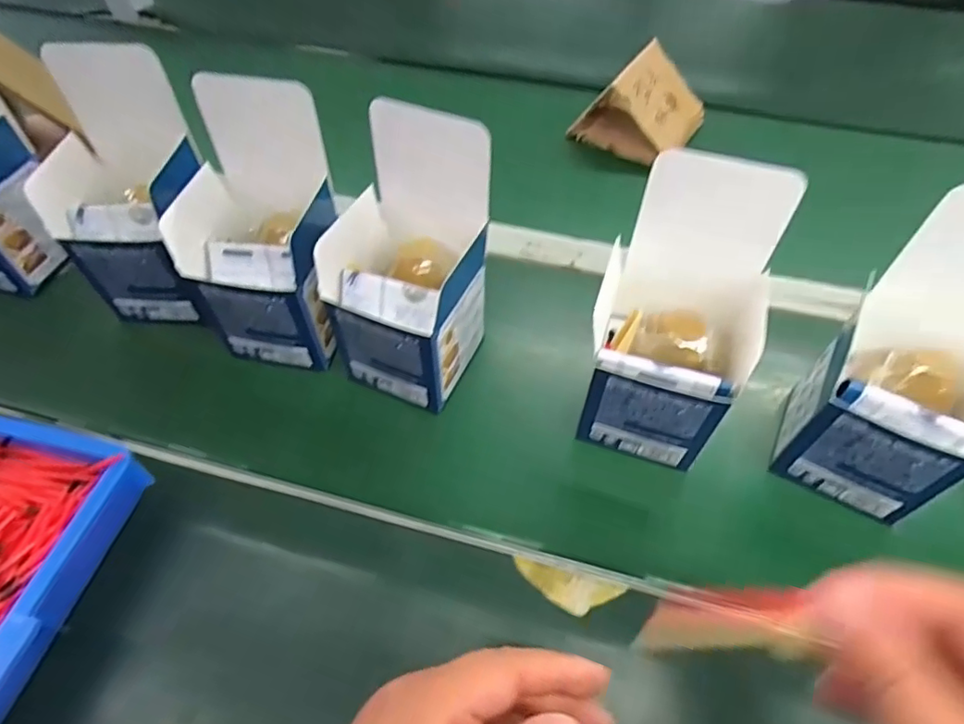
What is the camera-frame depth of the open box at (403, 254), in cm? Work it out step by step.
Opposite edges: (409, 102), (395, 396)
True size across the view ≈ 19.6 cm
Size in the image = √((409 − 395)² + (396 − 102)²) = 294 px
Focal length ≈ 570 px
Depth = focal length × true size ÷ size in the image = 570 × 19.6 ÷ 294 = 38.0 cm
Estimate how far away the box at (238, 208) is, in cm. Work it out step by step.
Opposite edges: (249, 76), (245, 358)
True size across the view ≈ 19.8 cm
Size in the image = √((249 − 245)² + (358 − 76)²) = 282 px
Depth = focal length × true size ÷ size in the image = 570 × 19.8 ÷ 282 = 40.0 cm
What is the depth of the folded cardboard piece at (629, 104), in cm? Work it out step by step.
Opposite edges: (657, 39), (567, 137)
True size across the view ≈ 13.8 cm
Size in the image = √((657 − 567)² + (137 − 39)²) = 133 px
Depth = focal length × true size ÷ size in the image = 570 × 13.8 ÷ 133 = 59.1 cm
